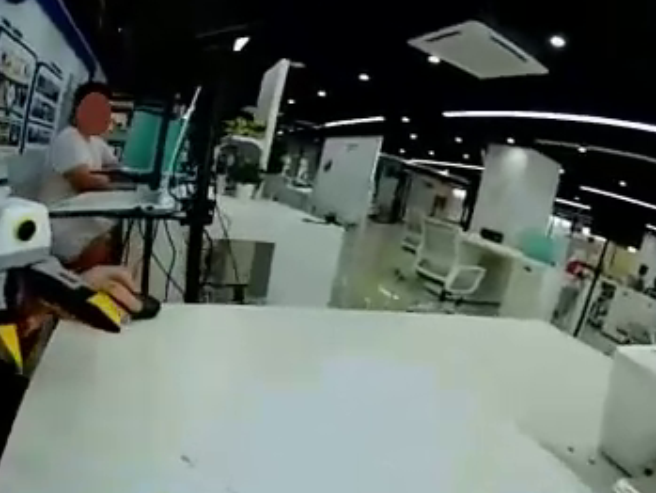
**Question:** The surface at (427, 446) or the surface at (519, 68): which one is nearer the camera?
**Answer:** The surface at (427, 446)

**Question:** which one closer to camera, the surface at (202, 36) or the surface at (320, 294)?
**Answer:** The surface at (202, 36)

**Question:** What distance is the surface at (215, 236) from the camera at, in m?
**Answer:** Roughly 2.09 metres

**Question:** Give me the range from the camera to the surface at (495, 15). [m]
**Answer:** Roughly 2.50 metres

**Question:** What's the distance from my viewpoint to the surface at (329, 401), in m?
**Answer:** Roughly 0.42 metres

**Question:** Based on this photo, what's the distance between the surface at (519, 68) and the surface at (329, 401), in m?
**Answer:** Roughly 3.55 metres

